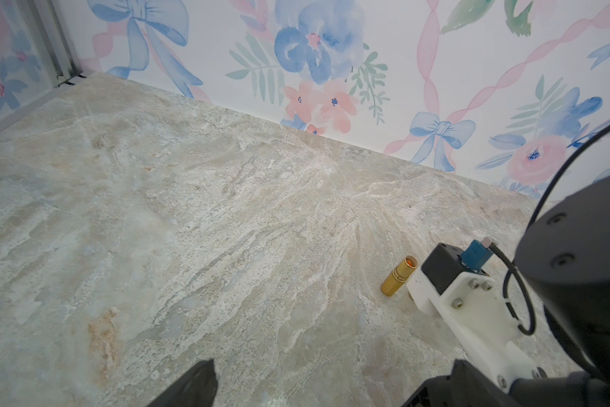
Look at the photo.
Is the open tube rightward of where the gripper currently is? (Y/N) Y
Please estimate how far the open tube lies ahead of the gripper tips along its pointing axis. 16.8 centimetres
